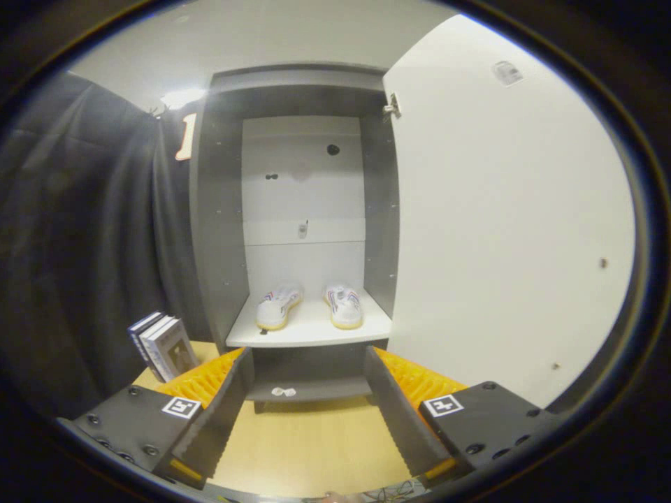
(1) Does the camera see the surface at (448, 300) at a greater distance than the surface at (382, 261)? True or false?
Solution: false
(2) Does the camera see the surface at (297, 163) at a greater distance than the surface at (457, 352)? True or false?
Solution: true
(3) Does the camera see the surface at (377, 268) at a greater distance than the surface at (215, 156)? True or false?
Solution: true
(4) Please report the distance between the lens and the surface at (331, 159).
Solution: 624 millimeters
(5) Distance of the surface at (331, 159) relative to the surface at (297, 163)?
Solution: 100 millimeters
